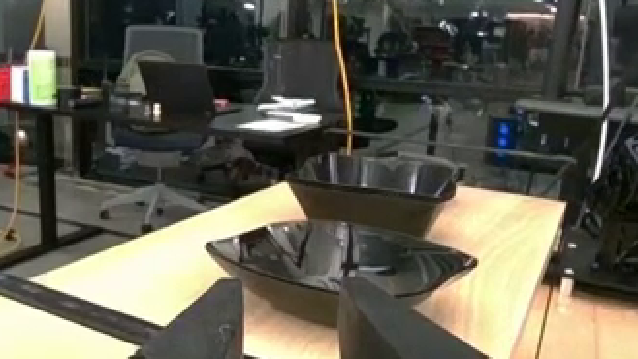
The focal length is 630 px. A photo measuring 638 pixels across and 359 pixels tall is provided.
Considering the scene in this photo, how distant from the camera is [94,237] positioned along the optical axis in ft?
11.156

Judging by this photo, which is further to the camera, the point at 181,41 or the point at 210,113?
the point at 181,41

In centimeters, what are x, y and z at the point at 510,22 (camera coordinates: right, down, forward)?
(104.1, -86.4, 364.6)

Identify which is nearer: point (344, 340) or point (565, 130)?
point (344, 340)

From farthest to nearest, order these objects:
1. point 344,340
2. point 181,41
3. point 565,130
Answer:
1. point 181,41
2. point 565,130
3. point 344,340

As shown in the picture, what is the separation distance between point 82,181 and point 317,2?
2233mm

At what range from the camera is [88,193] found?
166.75 inches

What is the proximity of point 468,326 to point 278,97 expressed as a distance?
2820 millimetres

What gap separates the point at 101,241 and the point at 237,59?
4.964ft

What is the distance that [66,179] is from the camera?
179.27 inches

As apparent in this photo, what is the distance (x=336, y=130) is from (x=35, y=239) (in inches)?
71.34

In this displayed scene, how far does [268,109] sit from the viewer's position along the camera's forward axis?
2.741 metres

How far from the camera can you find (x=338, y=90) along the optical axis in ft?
10.321

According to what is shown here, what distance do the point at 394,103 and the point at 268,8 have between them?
1020 millimetres

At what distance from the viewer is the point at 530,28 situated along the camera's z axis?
11.874 feet

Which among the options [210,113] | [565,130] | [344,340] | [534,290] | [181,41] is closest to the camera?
[344,340]

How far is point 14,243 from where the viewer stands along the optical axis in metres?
3.202

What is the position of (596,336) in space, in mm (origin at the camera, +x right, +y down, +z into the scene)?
(254, 146, 615)

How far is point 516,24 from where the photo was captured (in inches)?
143.18

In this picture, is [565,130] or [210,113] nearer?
[565,130]

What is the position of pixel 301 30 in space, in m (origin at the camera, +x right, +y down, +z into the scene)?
(-0.113, -0.863, 3.678)

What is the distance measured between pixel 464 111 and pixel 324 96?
96.1cm

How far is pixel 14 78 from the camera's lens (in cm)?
267.0
